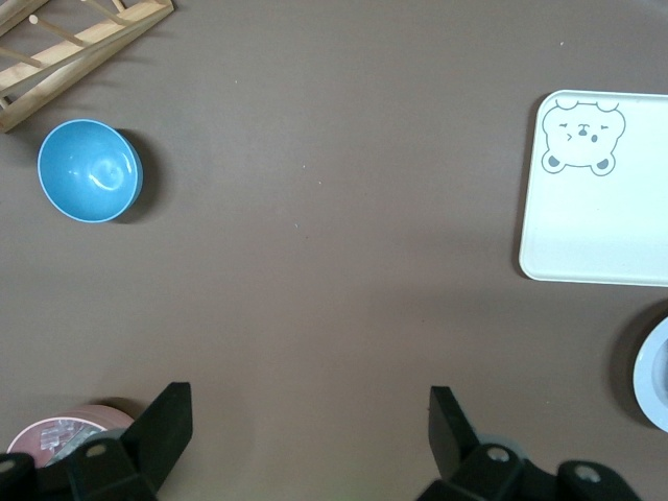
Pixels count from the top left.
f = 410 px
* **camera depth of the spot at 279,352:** 624 mm
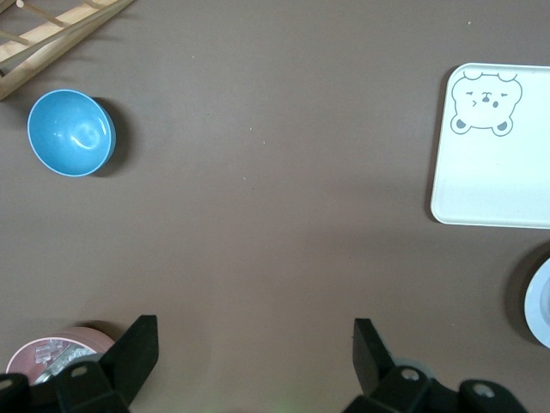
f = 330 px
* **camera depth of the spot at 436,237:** 598 mm
